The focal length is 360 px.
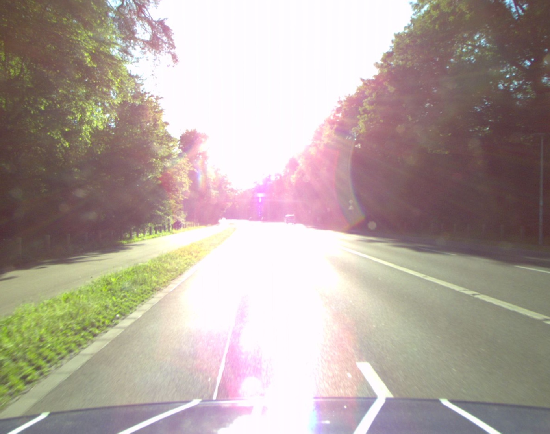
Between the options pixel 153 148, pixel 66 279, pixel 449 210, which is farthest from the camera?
pixel 449 210

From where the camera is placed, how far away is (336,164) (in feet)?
141

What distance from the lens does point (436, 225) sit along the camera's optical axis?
103 feet

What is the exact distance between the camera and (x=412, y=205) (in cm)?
3710

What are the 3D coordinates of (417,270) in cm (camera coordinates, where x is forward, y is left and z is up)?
(1077, -416, -157)

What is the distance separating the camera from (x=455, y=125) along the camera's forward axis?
2072cm

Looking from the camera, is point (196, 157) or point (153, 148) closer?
point (153, 148)

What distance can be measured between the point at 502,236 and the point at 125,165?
22.4 metres

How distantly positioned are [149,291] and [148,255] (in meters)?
8.28

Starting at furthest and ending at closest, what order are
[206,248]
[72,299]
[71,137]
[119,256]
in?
[206,248] > [119,256] > [71,137] > [72,299]

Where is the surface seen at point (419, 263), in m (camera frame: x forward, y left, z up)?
(12.34, -4.84, -1.57)

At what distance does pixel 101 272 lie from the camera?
10.9 meters

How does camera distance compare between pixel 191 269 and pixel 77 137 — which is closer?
pixel 191 269

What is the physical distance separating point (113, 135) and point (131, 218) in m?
8.93

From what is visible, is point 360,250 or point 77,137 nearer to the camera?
point 77,137

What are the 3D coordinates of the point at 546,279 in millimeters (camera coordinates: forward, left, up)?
(8941, -6511, -1500)

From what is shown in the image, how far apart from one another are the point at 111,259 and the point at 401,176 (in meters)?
39.0

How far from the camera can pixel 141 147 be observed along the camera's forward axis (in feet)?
76.1

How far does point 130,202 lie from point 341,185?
25.7 m

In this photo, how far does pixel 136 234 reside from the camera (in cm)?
2643

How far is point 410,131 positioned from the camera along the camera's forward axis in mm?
26599

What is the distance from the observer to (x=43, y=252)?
48.0 ft

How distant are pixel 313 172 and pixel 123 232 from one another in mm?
46999
